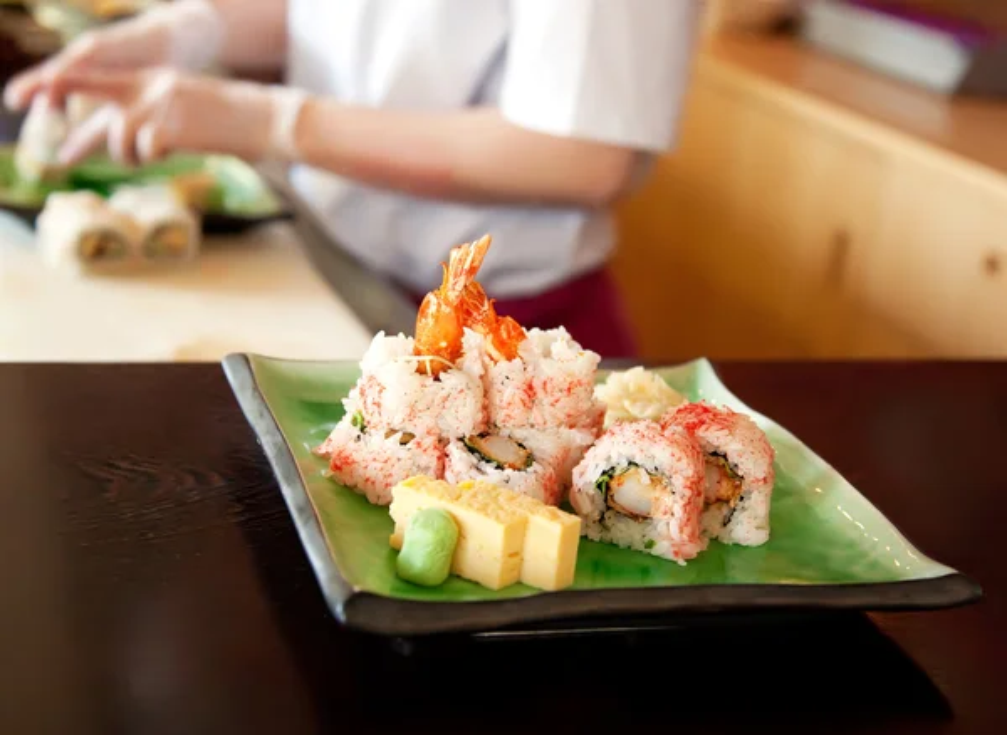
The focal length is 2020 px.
Question: Now find how far the latex glove at 178,116 is from the sushi roll at 641,490.
Answer: My estimate is 579 mm.

Question: How far off is the sushi roll in background at 730,470 from whoever took this picture?
Answer: I'd estimate 767 mm.

Question: Which is the closer of the two, the latex glove at 178,116 or the sushi roll at 641,490?
Answer: The sushi roll is in front.

Question: I'd like to know the distance between the spot at pixel 32,552 and the sushi platter at 559,485.
Answer: About 196 mm, straight-line.

